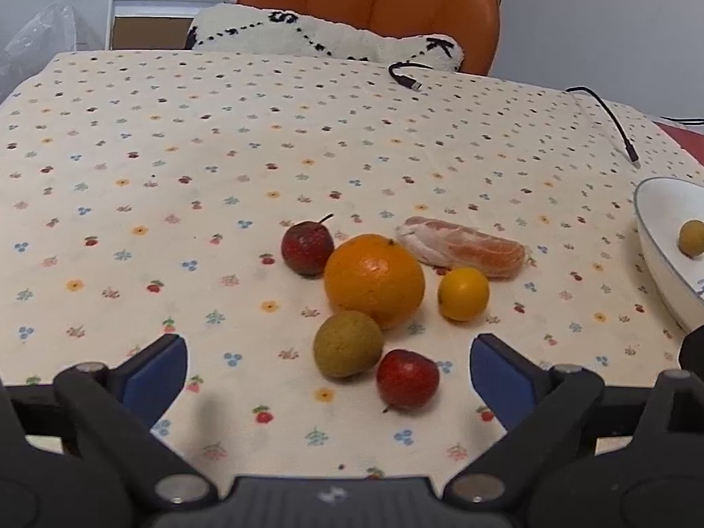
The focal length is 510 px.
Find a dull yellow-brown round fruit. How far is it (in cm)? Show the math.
Pixel: (349, 338)
Edge pixels: (313, 355), (381, 330)
Size in the image = sqrt((381 - 313)^2 + (355 - 330)^2) = 72 px
True size: about 2.7 cm
Distance = focal length * true size / size in the image = 510 * 2.7 / 72 = 19.1 cm
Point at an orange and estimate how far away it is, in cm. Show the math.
Pixel: (372, 275)
Edge pixels: (328, 259), (421, 298)
Size in the image = sqrt((421 - 328)^2 + (298 - 259)^2) = 101 px
True size: about 4.2 cm
Distance = focal length * true size / size in the image = 510 * 4.2 / 101 = 21.2 cm
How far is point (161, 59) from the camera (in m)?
0.441
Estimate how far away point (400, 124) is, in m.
0.396
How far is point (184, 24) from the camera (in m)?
1.455
